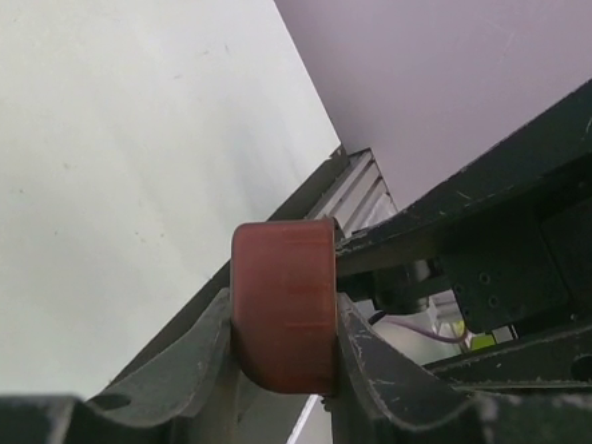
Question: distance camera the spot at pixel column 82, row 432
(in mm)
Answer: 36

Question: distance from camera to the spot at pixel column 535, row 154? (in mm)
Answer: 171

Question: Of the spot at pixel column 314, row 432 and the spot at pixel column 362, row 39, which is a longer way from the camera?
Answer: spot at pixel column 362, row 39

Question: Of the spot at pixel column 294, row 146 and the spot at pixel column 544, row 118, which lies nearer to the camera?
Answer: spot at pixel column 544, row 118

